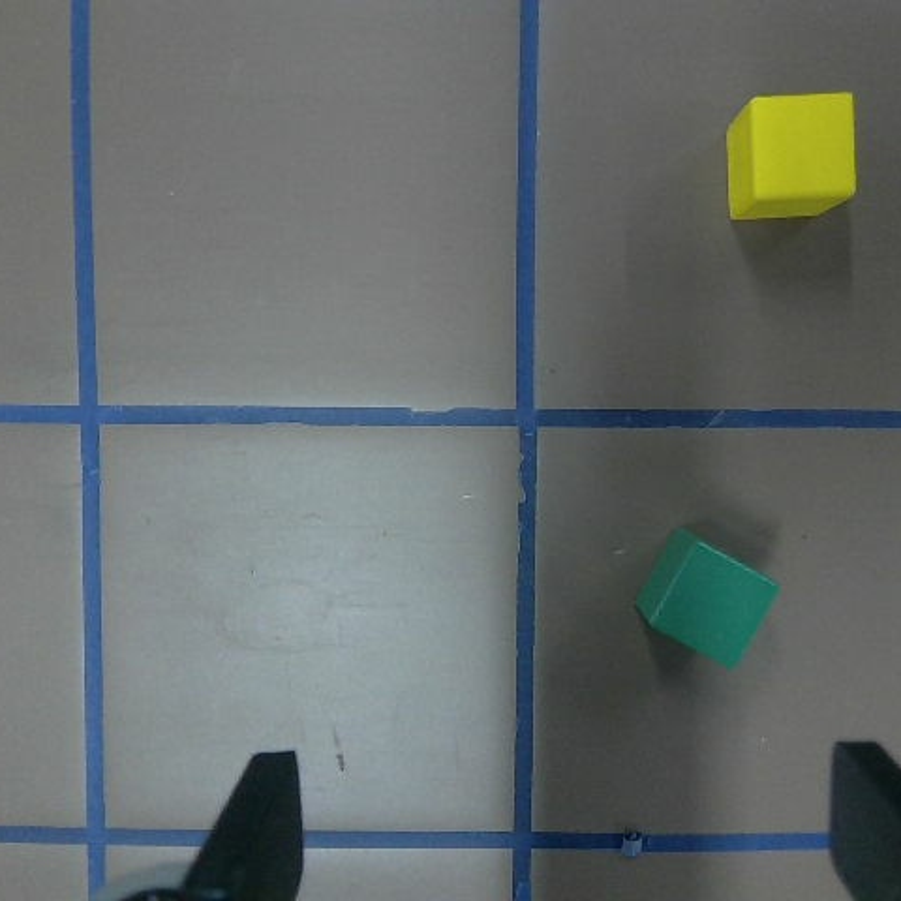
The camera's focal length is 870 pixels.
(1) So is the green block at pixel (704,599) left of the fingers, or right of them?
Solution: Right.
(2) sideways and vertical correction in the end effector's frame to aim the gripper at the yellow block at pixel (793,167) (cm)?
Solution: 13 centimetres right / 16 centimetres up.
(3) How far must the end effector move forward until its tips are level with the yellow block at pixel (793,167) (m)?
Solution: About 0.28 metres.
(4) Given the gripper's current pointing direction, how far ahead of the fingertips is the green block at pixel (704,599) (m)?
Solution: About 0.27 metres.
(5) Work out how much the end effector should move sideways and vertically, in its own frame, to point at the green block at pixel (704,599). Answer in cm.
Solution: 9 centimetres right / 4 centimetres down.
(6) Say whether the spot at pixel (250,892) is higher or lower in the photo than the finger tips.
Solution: Lower.
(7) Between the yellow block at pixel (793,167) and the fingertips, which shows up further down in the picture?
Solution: The fingertips.
